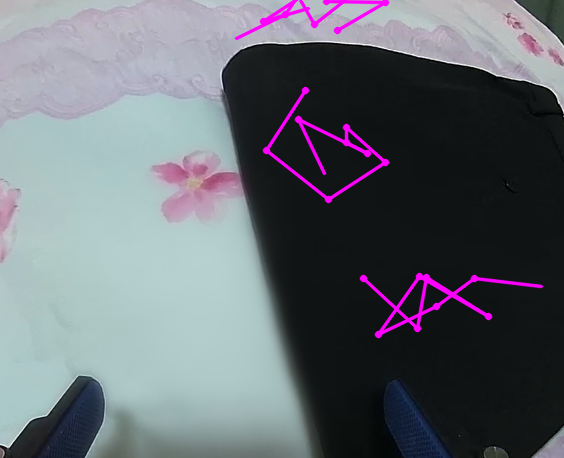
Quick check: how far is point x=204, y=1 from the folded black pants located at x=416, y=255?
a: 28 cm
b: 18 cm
a
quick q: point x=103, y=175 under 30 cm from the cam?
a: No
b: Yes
b
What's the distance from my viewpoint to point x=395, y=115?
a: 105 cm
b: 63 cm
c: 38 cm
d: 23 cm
d
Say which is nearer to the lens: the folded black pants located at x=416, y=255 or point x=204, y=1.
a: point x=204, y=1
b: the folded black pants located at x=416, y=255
b
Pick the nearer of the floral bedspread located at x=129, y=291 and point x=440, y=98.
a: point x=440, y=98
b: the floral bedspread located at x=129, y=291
b
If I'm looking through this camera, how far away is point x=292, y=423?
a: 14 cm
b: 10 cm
a
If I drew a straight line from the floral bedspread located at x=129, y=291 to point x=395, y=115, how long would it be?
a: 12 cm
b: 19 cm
b
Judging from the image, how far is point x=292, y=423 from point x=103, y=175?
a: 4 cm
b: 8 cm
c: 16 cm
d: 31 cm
c
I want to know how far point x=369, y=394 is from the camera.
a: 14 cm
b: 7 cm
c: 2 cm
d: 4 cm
a
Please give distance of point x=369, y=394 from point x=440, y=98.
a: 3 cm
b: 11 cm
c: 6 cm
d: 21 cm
d
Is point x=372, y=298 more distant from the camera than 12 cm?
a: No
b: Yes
b
